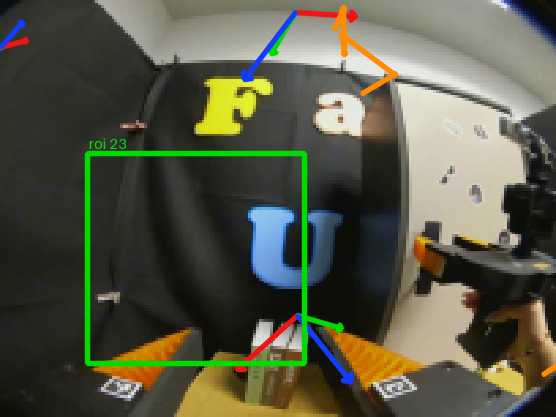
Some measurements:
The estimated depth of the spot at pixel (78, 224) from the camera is fifty-three centimetres.
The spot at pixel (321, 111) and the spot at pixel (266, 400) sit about one hundred seventeen centimetres from each other.
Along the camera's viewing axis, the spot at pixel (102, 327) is fifty-seven centimetres out.
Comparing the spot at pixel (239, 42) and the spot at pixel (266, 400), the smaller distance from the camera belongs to the spot at pixel (266, 400).
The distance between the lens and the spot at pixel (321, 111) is ninety-four centimetres.
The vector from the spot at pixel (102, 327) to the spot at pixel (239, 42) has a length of one hundred fifty-six centimetres.
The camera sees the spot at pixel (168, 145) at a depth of eighty-four centimetres.
